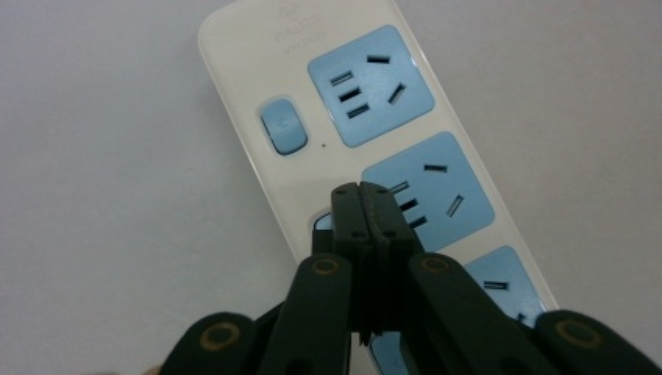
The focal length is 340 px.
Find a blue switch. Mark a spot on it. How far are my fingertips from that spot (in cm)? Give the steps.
Where the fingertips would meet: pixel (359, 210), depth ≈ 11.4 cm
Blue switch: pixel (283, 124), depth ≈ 11.4 cm
Ahead = object depth - fingertip depth = 11.4 - 11.4 = 0.0 cm
Right of the fingertips ≈ -2.6 cm
Down from the fingertips ≈ -2.9 cm
Total distance = √(ahead² + right² + down²) = √(0.0² + (-2.6)² + (-2.9)²) = 3.9 cm
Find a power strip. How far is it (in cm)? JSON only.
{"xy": [258, 71], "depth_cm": 11.8}
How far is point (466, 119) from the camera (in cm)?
14.5
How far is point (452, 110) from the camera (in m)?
0.115
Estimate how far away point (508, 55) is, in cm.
14.8
